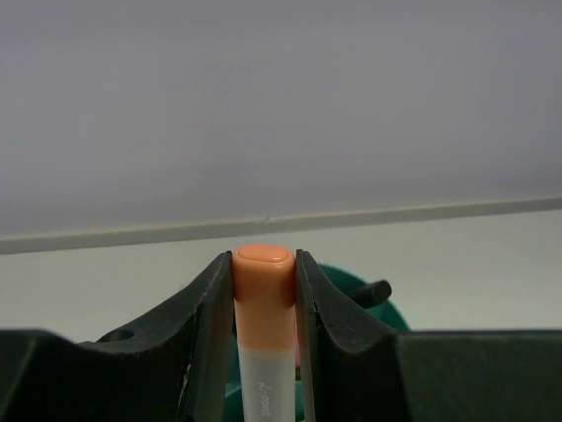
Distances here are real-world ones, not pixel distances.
Give me the direct distance from pixel column 136, row 298 to pixel column 100, row 22. No need to be exact. Answer: Just about 26 cm.
What's the range from the camera to pixel column 377, row 277? No need to be exact. Answer: Roughly 40 cm from the viewpoint.
How far away does pixel column 539, row 238 sit from the point where this was shot? No need to be exact. Answer: It's 43 cm away.
Which is farther from the spot the photo was taken from, pixel column 100, row 22 or pixel column 291, row 181? Answer: Pixel column 291, row 181 is the more distant one.
closer one? pixel column 136, row 298 / pixel column 252, row 257 Answer: Pixel column 252, row 257.
How far away does pixel column 244, row 233 sit from the point where this was shot? No need to be exact. Answer: The camera is 46 cm from pixel column 244, row 233.
What's the length of the vector from pixel column 539, row 238 to pixel column 252, row 257? No need to be exact. Answer: That's roughly 42 cm.
